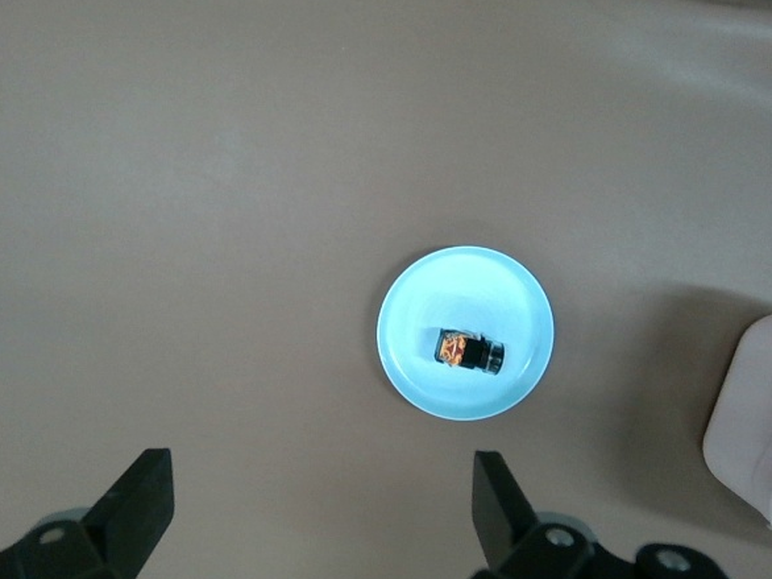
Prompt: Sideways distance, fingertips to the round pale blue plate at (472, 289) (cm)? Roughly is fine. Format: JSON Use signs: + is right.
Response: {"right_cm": 14}

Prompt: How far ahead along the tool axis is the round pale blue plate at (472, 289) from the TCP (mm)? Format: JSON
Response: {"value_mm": 387}

